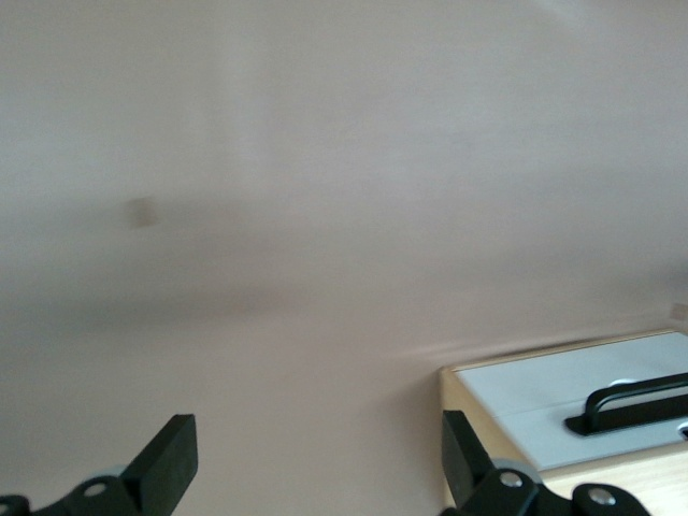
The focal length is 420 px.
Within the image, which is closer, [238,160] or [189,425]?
[189,425]

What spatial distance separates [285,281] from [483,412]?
253 mm

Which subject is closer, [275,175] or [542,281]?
[275,175]

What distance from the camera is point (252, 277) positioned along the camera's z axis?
0.462 m

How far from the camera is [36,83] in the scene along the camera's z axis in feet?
1.265

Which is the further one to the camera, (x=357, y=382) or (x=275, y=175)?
(x=357, y=382)

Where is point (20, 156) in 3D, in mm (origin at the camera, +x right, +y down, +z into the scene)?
(-314, -102, 398)

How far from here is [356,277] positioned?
482mm

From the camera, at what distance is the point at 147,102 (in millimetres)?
404

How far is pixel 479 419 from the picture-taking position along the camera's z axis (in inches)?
17.36

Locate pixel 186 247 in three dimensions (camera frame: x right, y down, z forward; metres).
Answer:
(-0.171, -0.016, 0.442)

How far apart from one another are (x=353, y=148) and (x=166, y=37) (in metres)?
0.208

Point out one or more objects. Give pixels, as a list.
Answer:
- drawer (581, 396)

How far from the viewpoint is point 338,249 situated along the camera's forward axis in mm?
470

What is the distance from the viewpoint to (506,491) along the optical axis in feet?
0.326

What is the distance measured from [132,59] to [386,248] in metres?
0.318

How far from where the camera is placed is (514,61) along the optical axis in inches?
17.78

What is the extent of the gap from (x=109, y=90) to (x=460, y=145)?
1.192 ft
